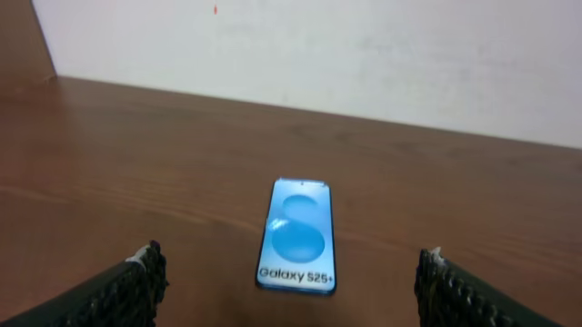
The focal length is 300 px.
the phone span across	74 mm
